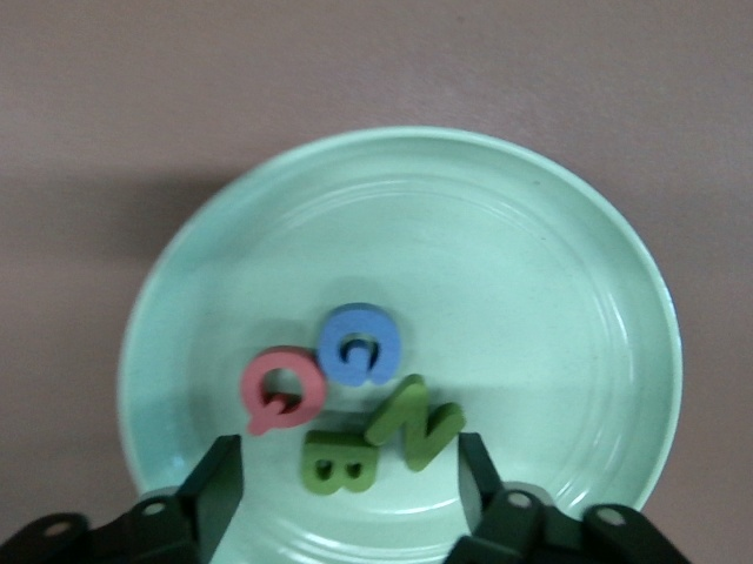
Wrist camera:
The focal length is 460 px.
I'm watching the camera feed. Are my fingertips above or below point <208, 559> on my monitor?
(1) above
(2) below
(1)

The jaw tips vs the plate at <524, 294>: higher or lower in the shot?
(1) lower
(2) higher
(1)

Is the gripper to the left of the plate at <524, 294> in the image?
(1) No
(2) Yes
(2)

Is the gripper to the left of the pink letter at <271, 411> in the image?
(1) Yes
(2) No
(2)

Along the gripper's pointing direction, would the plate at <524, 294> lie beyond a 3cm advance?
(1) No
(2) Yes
(1)

